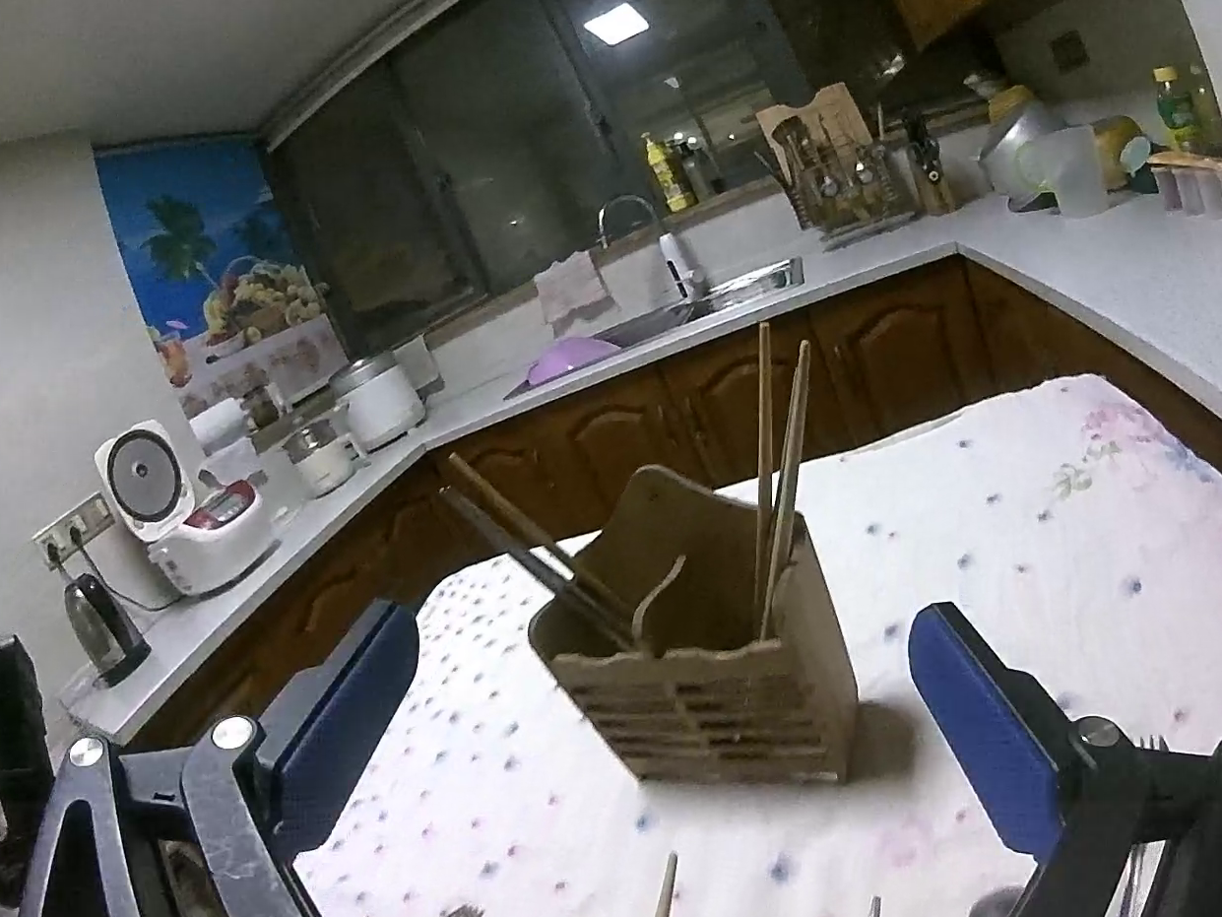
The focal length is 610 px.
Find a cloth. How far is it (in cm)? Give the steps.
Location: (567, 289)
Opposite edges: (539, 304), (598, 273)
Span in pixels = √((598 − 539)² + (304 − 273)²) = 67 px
Real span ≈ 21.7 cm
Distance = focal length × real span / span in pixels = 610 × 21.7 / 67 = 197.6 cm
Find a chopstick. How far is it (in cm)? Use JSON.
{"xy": [666, 893], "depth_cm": 25.6}
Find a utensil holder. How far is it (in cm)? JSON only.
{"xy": [704, 702], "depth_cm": 28.6}
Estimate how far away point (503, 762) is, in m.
0.402
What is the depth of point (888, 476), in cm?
53.2
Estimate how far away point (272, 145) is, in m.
2.009
